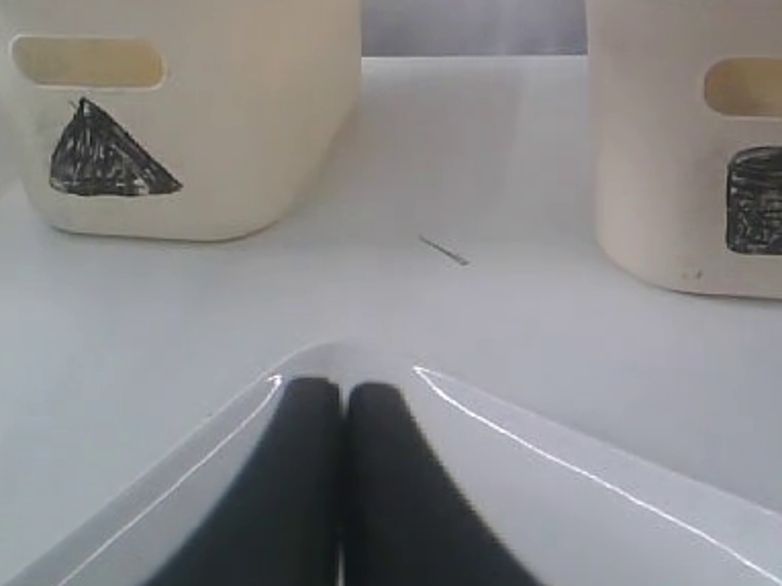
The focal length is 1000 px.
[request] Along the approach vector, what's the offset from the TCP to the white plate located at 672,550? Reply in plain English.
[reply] The white plate located at 672,550 lies ahead of the gripper tips, along the gripper axis, by 17.5 cm.
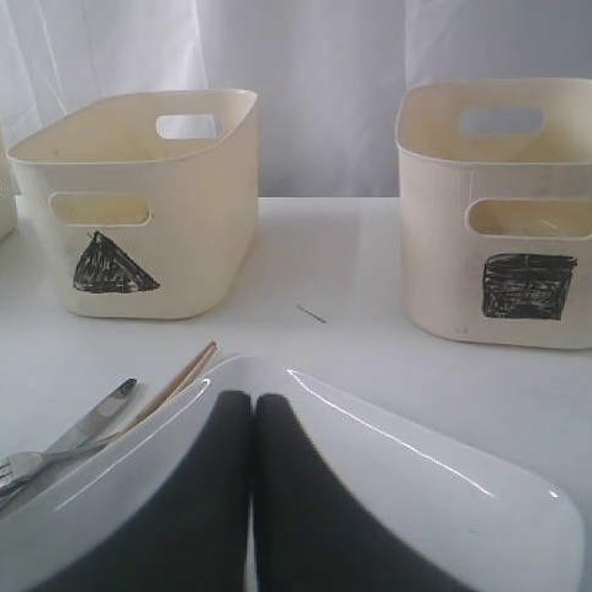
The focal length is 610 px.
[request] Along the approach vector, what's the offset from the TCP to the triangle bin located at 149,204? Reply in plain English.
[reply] The triangle bin located at 149,204 lies ahead of the gripper tips, along the gripper axis, by 34.5 cm.
